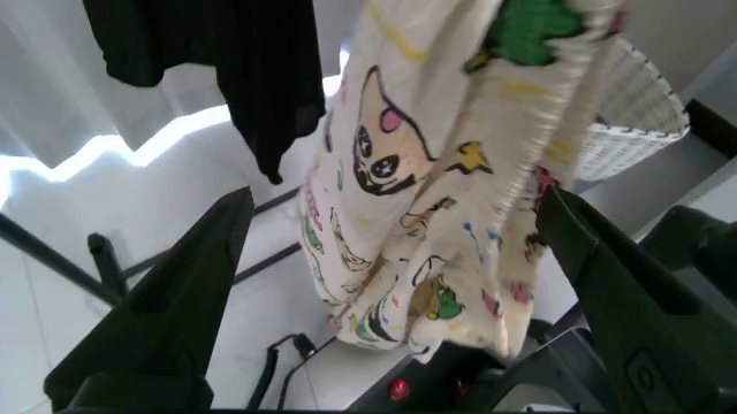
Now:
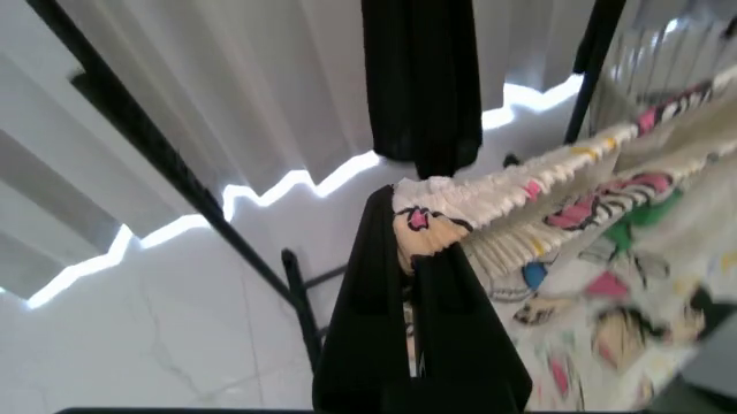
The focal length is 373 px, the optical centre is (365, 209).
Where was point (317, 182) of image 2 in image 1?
[133, 148]
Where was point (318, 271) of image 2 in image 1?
[141, 258]
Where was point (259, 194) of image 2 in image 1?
[50, 167]
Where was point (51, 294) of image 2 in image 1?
out of view
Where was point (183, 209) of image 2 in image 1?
out of view
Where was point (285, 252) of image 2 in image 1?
[93, 238]
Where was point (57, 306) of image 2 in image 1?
out of view
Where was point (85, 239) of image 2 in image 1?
out of view
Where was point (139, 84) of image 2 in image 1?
out of view
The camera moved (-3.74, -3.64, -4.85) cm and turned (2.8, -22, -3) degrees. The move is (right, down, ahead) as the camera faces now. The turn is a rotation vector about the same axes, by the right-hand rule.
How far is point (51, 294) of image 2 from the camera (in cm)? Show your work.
In image 1: out of view, so can't triangulate
Depth by eye ≈ 106.6 cm
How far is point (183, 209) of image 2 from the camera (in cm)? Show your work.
In image 1: out of view, so can't triangulate
Depth by eye ≈ 104.4 cm
